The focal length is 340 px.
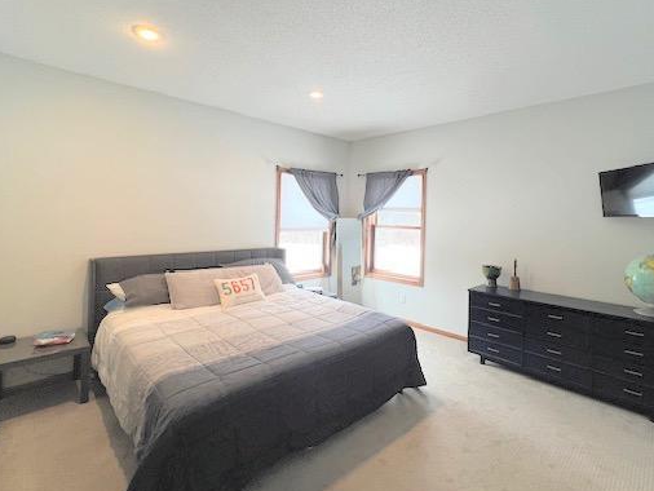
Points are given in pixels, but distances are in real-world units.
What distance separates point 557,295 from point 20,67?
502cm

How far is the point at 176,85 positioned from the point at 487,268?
3527 millimetres

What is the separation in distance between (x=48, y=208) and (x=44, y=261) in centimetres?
43

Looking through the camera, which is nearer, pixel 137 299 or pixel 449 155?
pixel 137 299

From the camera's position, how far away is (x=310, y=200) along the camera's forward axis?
15.3 feet

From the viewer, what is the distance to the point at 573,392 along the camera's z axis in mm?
2898

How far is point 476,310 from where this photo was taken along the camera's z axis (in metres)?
3.43

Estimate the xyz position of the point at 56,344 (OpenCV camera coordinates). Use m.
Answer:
(-2.01, 0.72, 2.71)

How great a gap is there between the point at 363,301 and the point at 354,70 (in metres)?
3.36

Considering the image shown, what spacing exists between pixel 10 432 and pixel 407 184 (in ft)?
14.1

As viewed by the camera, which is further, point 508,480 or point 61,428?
point 61,428

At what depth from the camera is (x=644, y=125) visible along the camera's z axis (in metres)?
2.67

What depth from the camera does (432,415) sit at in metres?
2.61

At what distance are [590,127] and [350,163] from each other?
3.04 meters

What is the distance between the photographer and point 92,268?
3083mm

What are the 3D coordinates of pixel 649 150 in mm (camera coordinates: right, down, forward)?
(2706, -800, 2658)

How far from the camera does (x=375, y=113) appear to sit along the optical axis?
369cm

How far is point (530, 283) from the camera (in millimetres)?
3434

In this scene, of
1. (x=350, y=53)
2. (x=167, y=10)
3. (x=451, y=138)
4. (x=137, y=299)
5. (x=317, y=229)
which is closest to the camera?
(x=167, y=10)

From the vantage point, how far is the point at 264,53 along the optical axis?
238 cm

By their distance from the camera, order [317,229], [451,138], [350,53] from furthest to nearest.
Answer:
[317,229]
[451,138]
[350,53]

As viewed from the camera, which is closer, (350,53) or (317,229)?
(350,53)

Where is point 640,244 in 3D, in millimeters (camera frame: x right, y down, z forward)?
(2666, -12, 2761)
